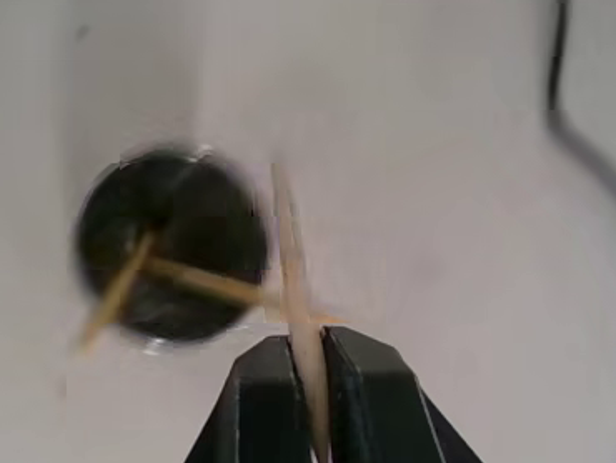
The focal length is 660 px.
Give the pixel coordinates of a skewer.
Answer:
(293, 255)

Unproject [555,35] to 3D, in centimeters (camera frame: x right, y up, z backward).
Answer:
(13.0, 10.3, -36.6)

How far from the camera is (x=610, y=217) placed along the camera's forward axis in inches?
14.38

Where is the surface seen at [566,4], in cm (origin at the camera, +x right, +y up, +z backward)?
(13.8, 12.1, -37.1)

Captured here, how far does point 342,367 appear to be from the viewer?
0.264 feet

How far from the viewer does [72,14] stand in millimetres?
283

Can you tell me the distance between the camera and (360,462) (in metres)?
0.068

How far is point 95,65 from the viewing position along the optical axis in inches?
11.15

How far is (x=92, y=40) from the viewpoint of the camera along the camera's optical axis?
0.933ft

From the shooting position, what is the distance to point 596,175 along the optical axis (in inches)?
14.38

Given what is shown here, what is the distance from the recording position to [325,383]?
0.086 m
